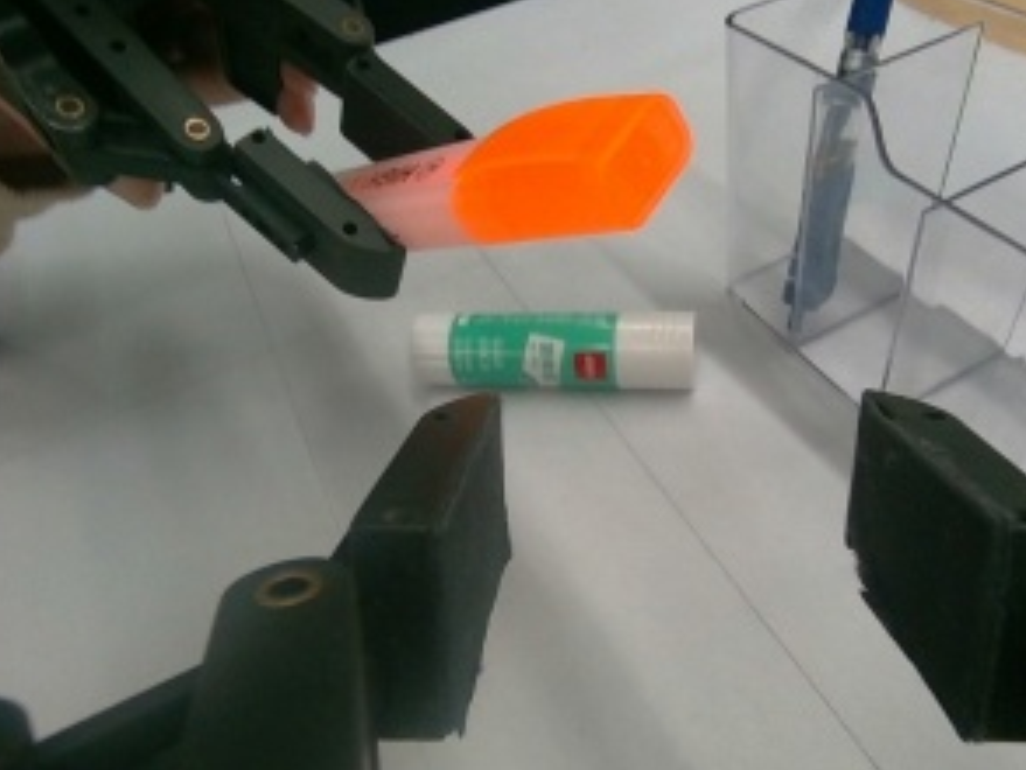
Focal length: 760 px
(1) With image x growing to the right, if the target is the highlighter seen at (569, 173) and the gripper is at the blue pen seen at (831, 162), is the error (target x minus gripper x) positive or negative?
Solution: Negative.
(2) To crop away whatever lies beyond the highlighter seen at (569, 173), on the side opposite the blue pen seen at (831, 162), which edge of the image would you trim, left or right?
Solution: Left.
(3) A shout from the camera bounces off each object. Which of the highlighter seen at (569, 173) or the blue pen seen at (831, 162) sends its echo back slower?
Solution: The blue pen.
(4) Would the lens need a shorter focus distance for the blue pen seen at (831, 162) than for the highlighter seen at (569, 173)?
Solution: No.
